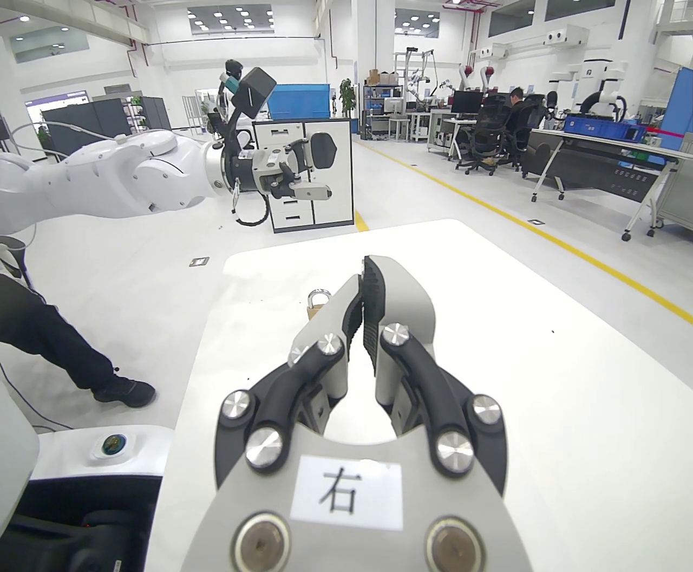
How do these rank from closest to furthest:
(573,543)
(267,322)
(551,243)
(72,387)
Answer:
(573,543)
(267,322)
(72,387)
(551,243)

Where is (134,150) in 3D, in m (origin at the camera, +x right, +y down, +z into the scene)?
(-0.290, -0.170, 0.333)

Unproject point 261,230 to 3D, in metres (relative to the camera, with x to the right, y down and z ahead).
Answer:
(-0.843, -0.447, 2.519)

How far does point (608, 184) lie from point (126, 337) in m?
3.956

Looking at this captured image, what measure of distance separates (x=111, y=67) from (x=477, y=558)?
756.1cm

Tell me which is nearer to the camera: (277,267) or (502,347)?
(502,347)

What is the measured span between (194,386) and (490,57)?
7.316 meters

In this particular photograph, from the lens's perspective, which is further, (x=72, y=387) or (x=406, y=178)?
(x=406, y=178)

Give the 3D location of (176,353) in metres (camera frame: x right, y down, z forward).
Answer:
(-0.890, 0.401, 1.315)

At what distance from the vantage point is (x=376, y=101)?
204.45 inches

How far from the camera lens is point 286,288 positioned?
1.624 ft

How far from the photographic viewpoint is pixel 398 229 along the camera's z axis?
666mm

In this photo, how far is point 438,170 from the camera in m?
3.947

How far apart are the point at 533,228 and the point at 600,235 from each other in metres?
0.499

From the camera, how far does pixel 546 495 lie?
205 mm

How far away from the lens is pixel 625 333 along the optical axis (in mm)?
1202

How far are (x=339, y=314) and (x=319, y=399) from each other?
0.033 m

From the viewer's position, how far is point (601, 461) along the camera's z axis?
22.0 cm

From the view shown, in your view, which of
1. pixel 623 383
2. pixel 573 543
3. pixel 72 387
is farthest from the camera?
pixel 72 387

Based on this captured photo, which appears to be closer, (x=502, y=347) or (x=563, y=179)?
(x=502, y=347)

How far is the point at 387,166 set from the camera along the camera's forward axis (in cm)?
424.1

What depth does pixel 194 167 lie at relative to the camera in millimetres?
358

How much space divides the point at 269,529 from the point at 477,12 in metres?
7.943
